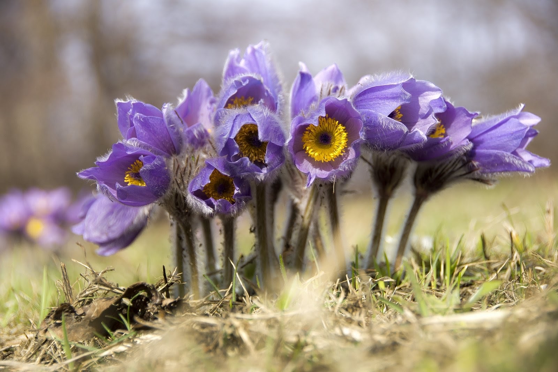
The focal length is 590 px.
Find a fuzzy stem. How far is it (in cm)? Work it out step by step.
Position in the image: (336, 227)
Endpoints: (330, 184), (342, 270)
Size in the image = sqrt((342 - 330)^2 + (270 - 184)^2) = 87 px
Physical size ≈ 4.0 cm
Depth = focal length * physical size / size in the image = 590 * 4.0 / 87 = 27.1 cm
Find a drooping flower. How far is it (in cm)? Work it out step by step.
Position in the image: (396, 110)
Endpoints: (353, 104), (443, 110)
Size in the image = sqrt((443 - 353)^2 + (110 - 104)^2) = 90 px
Physical size ≈ 3.8 cm
Depth = focal length * physical size / size in the image = 590 * 3.8 / 90 = 24.9 cm
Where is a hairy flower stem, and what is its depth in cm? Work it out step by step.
Position in the image: (264, 235)
Endpoints: (259, 183), (267, 285)
Size in the image = sqrt((267 - 259)^2 + (285 - 183)^2) = 102 px
Physical size ≈ 4.6 cm
Depth = focal length * physical size / size in the image = 590 * 4.6 / 102 = 26.6 cm
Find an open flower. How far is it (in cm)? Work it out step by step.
Position in the image: (130, 174)
Endpoints: (77, 173), (169, 181)
Size in the image = sqrt((169 - 77)^2 + (181 - 173)^2) = 92 px
Physical size ≈ 3.9 cm
Depth = focal length * physical size / size in the image = 590 * 3.9 / 92 = 25.0 cm
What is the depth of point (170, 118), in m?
0.254
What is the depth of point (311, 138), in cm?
24.8
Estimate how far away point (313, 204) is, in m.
0.269
